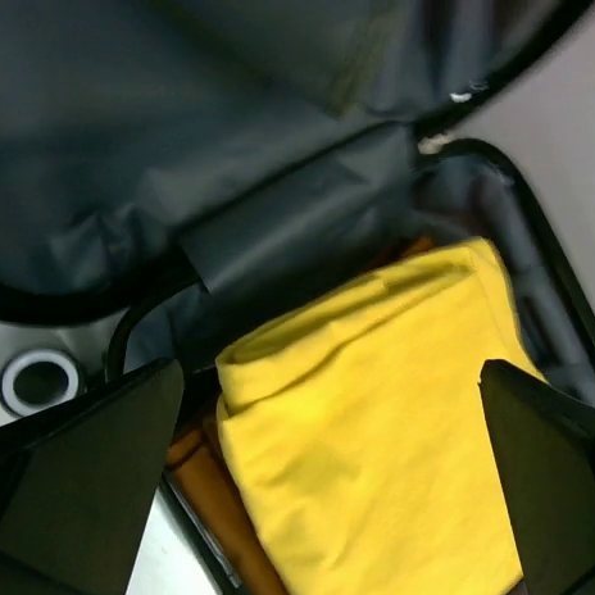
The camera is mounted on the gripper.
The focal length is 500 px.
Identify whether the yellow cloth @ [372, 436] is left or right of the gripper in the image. Going by the photo, right.
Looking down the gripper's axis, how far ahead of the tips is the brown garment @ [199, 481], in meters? Around 0.037 meters to go.
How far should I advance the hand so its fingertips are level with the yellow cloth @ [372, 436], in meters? 0.083 meters in the pointing direction.
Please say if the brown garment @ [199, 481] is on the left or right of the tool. Should be left.
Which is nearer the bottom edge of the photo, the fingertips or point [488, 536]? Point [488, 536] is closer to the bottom edge than the fingertips.
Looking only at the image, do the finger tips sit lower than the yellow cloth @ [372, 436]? No.
